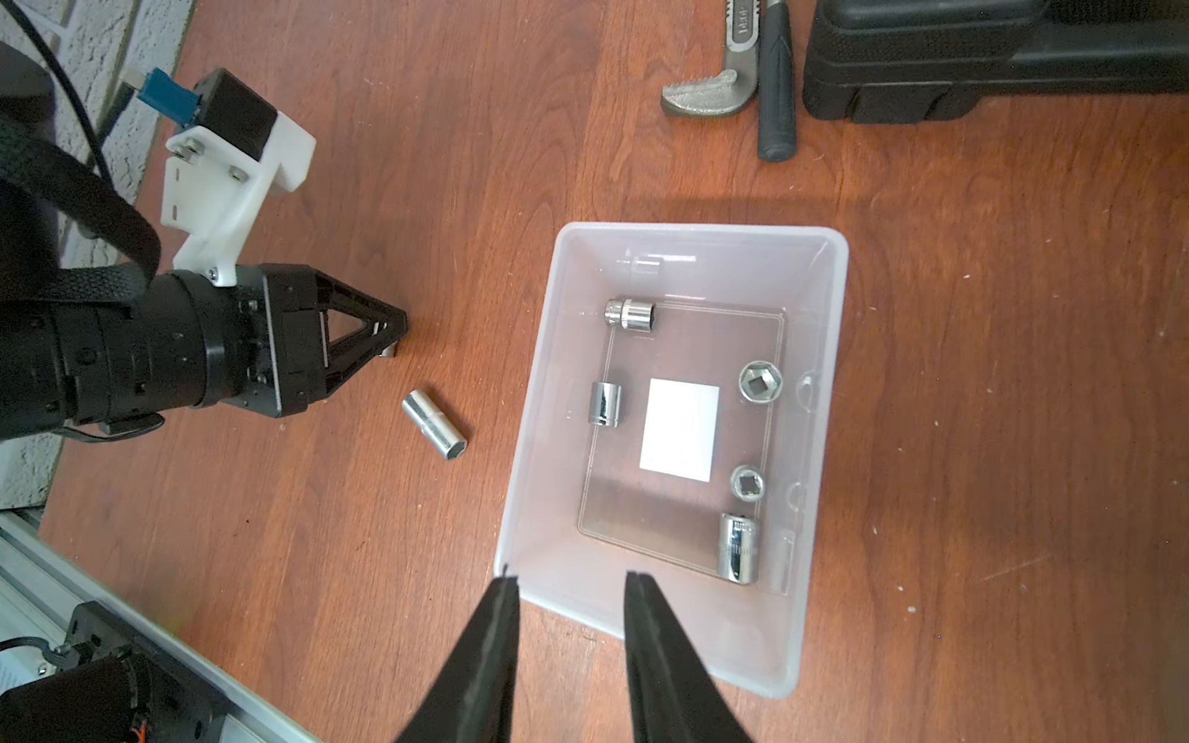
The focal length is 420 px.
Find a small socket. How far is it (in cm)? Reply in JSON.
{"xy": [629, 313], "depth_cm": 22.2}
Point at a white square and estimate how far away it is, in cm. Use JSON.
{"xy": [683, 404], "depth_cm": 21.9}
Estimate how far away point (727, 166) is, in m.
0.236
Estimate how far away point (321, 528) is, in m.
0.297
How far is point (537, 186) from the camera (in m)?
0.280
